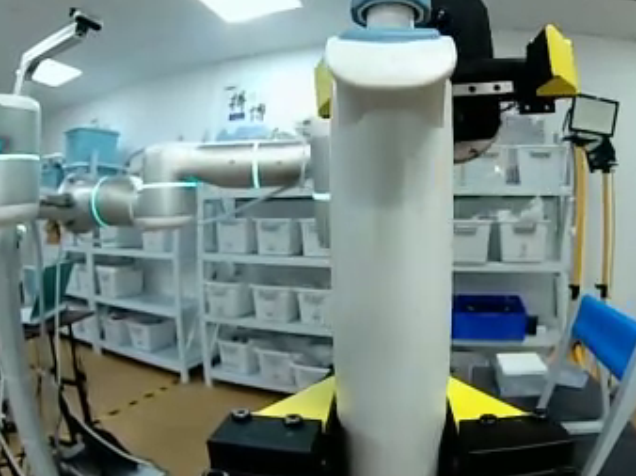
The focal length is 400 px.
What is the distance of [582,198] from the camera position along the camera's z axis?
5.529ft

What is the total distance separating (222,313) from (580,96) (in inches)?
98.16

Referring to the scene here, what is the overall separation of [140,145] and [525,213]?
3.47 m

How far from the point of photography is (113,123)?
382.0 cm

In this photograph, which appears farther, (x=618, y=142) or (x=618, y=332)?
(x=618, y=142)

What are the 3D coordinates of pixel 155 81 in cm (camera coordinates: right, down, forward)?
(-171.6, -154.6, 359.4)

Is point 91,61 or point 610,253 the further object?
point 91,61

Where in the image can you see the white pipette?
(390, 305)

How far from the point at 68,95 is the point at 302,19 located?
122.10 inches

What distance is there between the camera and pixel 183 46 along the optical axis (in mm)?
2971

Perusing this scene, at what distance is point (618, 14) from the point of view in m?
1.77

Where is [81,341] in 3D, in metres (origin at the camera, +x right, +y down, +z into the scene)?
(-2.506, 1.040, 3.511)

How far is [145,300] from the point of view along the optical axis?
314.3cm

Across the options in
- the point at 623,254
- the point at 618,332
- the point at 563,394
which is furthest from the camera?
the point at 623,254

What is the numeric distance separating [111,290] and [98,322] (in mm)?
457

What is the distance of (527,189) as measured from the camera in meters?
1.91

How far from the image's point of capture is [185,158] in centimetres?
80.5

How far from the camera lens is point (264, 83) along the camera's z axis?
10.196 ft
